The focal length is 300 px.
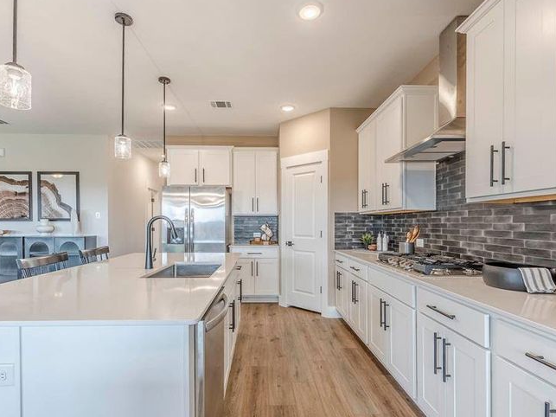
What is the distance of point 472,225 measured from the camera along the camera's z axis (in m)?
2.30

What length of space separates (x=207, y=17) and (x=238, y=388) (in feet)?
9.09

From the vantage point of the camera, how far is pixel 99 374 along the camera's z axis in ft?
3.42

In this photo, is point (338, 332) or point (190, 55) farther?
point (338, 332)

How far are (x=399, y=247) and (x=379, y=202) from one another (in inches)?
20.8

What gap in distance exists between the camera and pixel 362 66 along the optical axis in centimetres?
305

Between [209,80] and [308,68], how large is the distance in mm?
1073

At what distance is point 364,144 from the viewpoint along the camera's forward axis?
12.3 feet

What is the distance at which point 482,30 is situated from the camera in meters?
1.84

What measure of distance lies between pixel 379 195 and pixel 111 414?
294cm

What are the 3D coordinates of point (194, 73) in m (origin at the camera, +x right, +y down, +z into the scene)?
(-0.87, -1.39, 3.15)

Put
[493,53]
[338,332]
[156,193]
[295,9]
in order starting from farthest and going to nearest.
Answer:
[156,193] > [338,332] > [295,9] > [493,53]

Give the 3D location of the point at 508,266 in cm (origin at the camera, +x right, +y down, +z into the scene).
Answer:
(131, 34, 174)

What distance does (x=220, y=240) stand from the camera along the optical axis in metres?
4.68

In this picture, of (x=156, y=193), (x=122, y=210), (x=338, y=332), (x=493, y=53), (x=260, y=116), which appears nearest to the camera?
(x=493, y=53)

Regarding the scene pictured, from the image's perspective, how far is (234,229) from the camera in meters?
5.12

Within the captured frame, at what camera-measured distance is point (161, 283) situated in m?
1.61

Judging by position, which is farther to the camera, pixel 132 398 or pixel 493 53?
pixel 493 53

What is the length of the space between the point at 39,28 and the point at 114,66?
656 millimetres

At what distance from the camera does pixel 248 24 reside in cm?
239

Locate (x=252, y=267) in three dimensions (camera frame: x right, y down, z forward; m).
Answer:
(-0.41, 0.92, 4.56)

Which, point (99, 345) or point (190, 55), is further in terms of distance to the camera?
point (190, 55)

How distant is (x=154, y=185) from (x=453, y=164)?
731 centimetres
